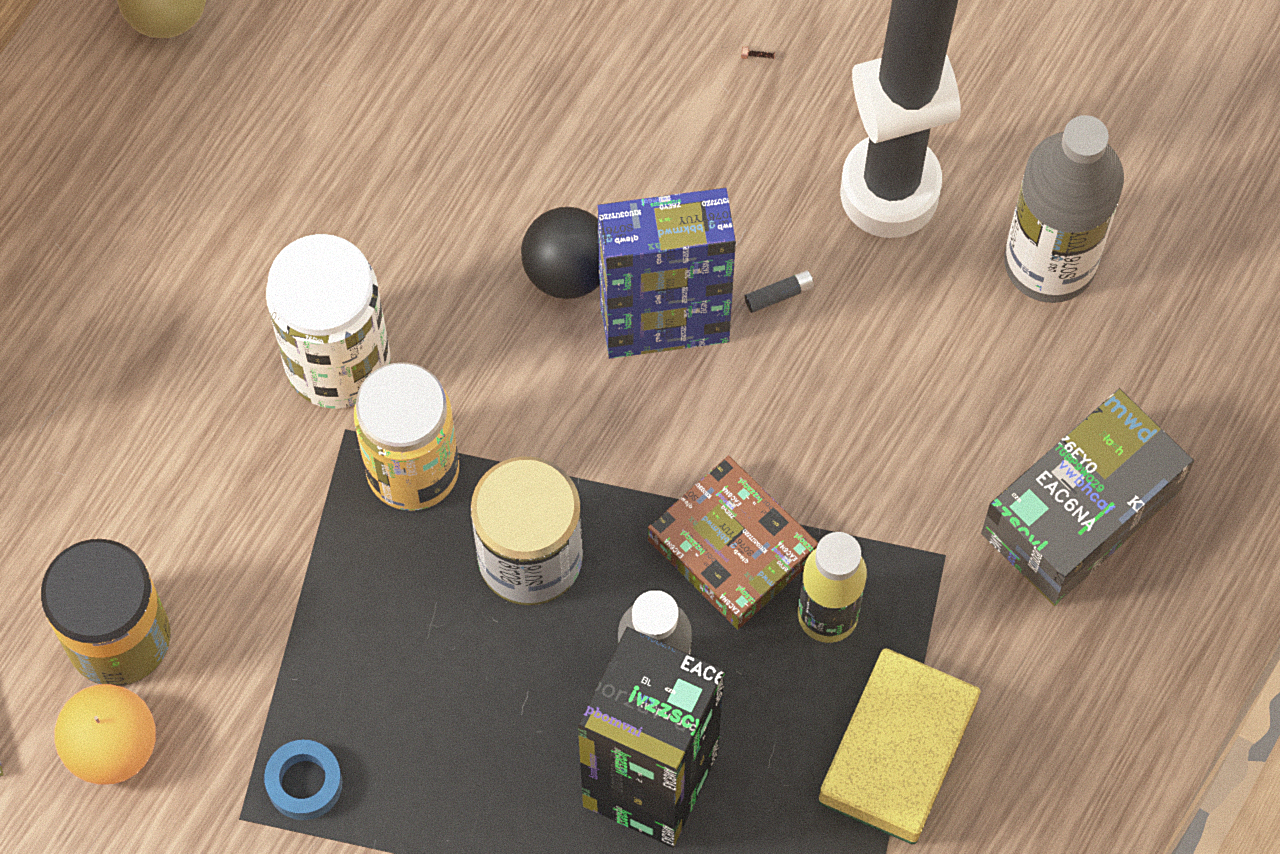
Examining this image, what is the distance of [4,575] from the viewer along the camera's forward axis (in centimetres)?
237.7

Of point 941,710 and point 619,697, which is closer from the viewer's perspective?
point 619,697

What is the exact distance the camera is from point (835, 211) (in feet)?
8.129

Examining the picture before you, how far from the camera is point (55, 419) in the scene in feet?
7.938

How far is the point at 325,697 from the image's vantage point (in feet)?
7.691

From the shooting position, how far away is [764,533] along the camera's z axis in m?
2.355

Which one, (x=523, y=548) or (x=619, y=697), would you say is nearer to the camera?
(x=619, y=697)

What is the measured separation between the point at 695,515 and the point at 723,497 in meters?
0.024

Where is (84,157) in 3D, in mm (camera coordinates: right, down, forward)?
(-412, -200, 2493)

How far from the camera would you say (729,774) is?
7.626ft

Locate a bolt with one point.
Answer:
[756, 53]

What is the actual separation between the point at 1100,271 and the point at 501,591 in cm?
50.2

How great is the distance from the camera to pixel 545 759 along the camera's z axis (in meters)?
2.328

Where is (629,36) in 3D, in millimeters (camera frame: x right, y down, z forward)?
(-8, -294, 2529)

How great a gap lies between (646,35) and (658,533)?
408mm

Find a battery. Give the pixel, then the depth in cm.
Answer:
(779, 291), 244.0 cm

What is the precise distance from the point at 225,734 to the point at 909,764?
474mm

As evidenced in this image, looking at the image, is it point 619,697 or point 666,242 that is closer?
point 619,697

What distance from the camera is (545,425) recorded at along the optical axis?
241.8cm
